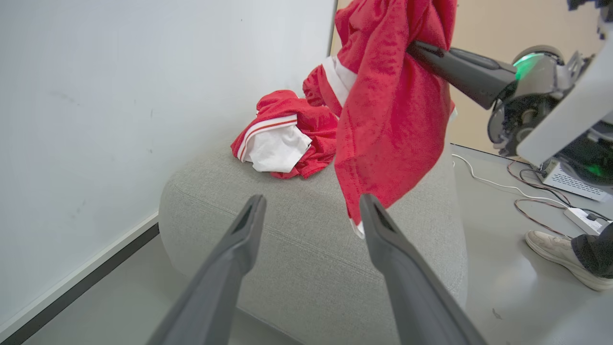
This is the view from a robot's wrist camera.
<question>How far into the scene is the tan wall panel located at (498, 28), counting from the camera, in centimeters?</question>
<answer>110.0 cm</answer>
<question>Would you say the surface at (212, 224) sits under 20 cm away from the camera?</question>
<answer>nope</answer>
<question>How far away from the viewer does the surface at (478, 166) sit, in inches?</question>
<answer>51.5 in</answer>
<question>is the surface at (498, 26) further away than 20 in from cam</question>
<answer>yep</answer>
